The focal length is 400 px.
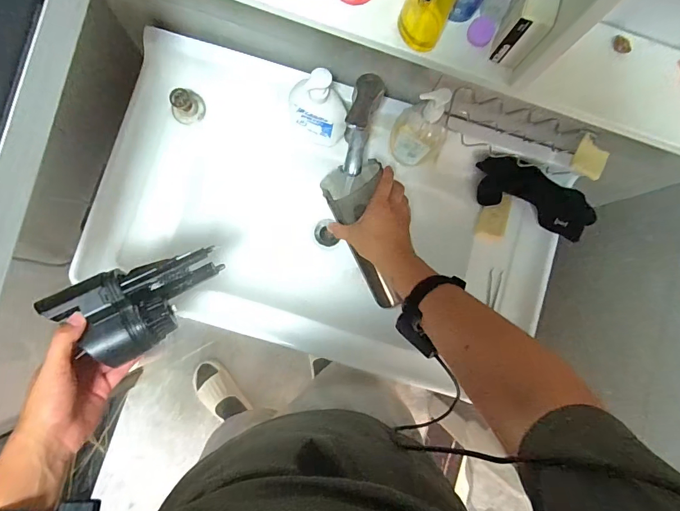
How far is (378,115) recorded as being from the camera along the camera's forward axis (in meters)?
0.75

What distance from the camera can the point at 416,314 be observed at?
510 millimetres

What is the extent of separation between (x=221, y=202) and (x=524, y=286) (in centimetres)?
60.1

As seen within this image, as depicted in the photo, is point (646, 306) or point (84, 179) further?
point (84, 179)

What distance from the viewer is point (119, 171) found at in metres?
0.71

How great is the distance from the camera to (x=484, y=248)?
30.37 inches

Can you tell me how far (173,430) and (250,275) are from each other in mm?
939

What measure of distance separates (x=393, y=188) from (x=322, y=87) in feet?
0.61

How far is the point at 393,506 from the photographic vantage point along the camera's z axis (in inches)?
12.02

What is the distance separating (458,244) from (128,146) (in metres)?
0.64

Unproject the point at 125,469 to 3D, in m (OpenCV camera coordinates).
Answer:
(-0.755, 0.750, 1.411)

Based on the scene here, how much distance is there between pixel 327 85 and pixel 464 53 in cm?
23.5

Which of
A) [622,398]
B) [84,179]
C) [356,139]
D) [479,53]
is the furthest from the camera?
[84,179]

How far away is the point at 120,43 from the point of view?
75.2 cm

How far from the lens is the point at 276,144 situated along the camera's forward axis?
0.82 meters

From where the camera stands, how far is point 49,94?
373 mm

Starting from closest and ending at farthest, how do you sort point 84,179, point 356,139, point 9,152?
point 9,152 → point 356,139 → point 84,179

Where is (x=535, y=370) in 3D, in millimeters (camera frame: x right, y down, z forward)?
(182, 106, 381)

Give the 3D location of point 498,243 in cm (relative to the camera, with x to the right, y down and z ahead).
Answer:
(30.0, -2.2, 77.1)

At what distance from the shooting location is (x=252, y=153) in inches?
32.11

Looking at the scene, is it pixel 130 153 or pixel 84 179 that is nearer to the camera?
pixel 130 153

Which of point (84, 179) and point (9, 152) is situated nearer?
point (9, 152)

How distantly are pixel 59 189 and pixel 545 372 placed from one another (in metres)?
0.85
